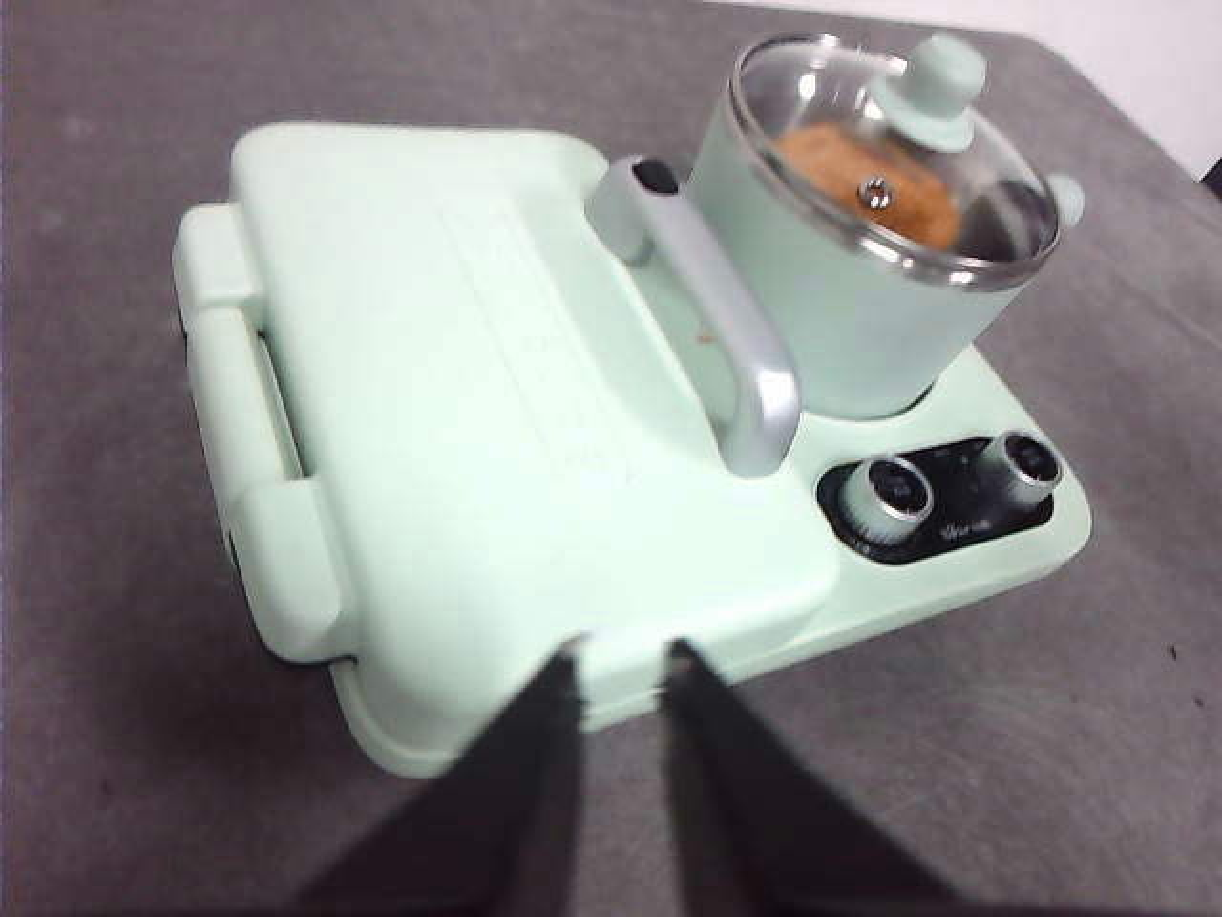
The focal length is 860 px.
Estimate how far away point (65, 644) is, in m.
0.292
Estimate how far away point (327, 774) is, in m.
0.293
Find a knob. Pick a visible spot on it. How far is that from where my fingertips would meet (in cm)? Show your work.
Where the fingertips would meet: at (625, 634), depth: about 13.3 cm
Knob: at (884, 495), depth: about 35.0 cm
Forward = object depth - fingertip depth = 35.0 - 13.3 = 21.7 cm
Right of the fingertips: about 10.5 cm
Down from the fingertips: about -1.2 cm
Total distance = sqrt(forward^2 + right^2 + down^2) = sqrt(21.7^2 + 10.5^2 + (-1.2)^2) = 24.1 cm
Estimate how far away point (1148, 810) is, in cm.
38.9
